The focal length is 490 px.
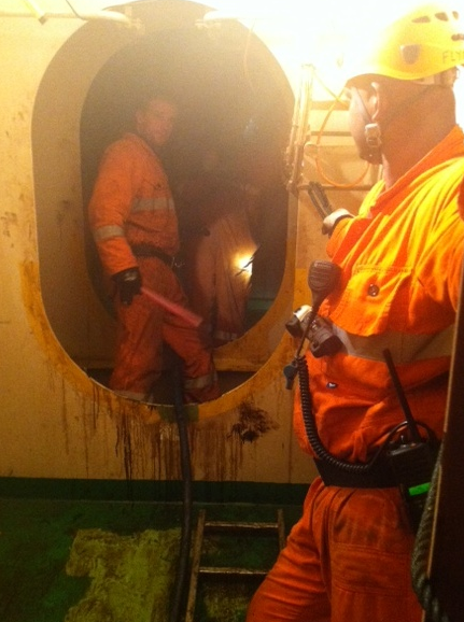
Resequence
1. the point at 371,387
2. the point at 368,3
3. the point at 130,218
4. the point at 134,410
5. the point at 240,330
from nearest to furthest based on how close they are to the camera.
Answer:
the point at 371,387 < the point at 368,3 < the point at 134,410 < the point at 130,218 < the point at 240,330

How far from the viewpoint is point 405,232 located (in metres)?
1.39

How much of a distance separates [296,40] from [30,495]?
3.07 metres

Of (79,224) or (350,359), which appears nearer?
(350,359)

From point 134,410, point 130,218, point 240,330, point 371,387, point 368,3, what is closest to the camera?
point 371,387

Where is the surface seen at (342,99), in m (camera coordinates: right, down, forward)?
(0.56, -1.06, 2.46)

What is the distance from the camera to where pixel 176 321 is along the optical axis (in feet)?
12.4

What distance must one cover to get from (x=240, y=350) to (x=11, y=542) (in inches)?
83.0

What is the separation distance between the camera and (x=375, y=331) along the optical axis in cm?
141

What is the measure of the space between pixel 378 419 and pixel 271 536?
5.56 ft

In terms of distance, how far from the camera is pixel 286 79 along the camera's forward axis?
8.61ft

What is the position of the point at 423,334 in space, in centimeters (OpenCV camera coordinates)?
(55, 7, 141)

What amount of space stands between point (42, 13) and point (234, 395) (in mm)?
2219

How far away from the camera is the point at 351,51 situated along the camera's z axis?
180 cm

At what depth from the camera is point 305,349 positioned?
2899mm

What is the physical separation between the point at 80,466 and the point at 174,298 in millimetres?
1379

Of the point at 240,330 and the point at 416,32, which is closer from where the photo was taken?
the point at 416,32

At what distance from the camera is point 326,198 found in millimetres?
2571

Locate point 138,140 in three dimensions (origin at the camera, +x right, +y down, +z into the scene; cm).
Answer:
(-70, -128, 371)

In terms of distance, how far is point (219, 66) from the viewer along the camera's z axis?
5074mm

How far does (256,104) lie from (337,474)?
13.9 ft

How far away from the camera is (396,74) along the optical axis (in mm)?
1588
